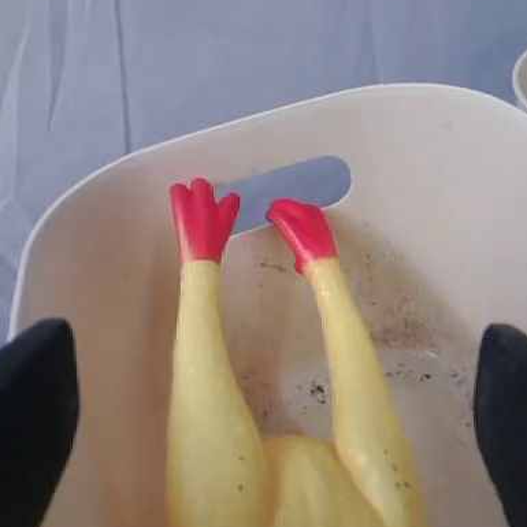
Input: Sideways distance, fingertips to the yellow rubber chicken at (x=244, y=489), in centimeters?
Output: 1.0 cm to the left
